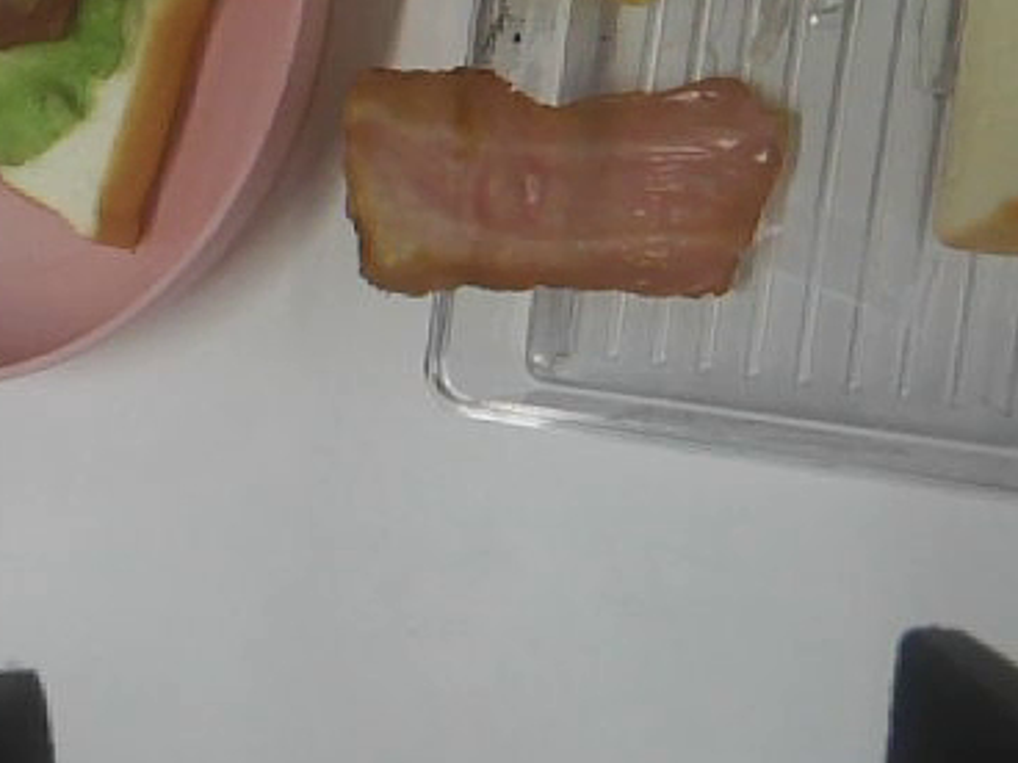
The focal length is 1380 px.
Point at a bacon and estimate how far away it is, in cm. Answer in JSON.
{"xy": [479, 189], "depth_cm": 28.5}
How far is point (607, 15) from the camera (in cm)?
32.3
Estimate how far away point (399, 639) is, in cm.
34.3
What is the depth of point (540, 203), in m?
0.304
